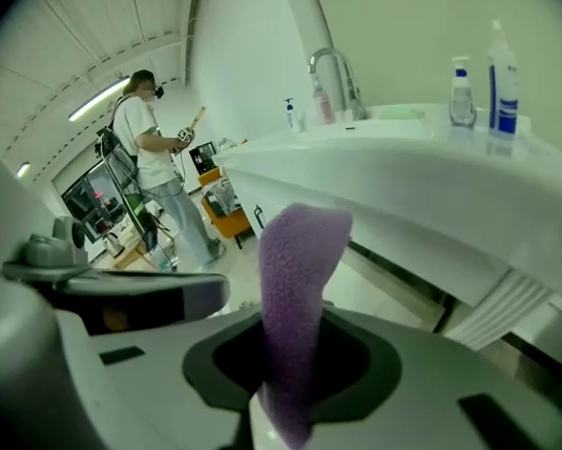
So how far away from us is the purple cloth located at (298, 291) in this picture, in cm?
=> 7.9 centimeters
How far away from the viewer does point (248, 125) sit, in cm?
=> 136.6 centimeters
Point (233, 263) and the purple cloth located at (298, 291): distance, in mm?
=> 1299 millimeters
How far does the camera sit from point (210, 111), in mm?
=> 2213 millimeters
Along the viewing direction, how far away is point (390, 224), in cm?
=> 13.8 centimeters
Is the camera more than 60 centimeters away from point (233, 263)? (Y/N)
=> Y
